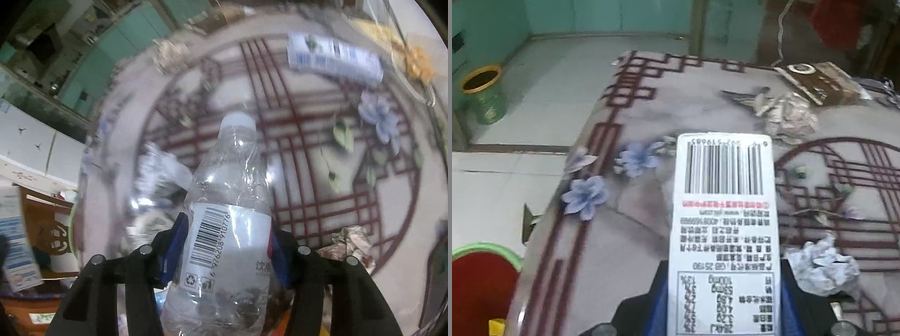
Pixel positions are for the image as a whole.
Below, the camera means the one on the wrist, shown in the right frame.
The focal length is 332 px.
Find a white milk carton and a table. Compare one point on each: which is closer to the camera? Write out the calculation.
White milk carton: at (723, 257), depth ≈ 11.1 cm
Table: at (631, 193), depth ≈ 39.1 cm
Comparison: 11.1 < 39.1
Answer: white milk carton
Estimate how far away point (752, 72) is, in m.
0.63
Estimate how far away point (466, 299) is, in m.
0.39
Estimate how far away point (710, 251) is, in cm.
11.2
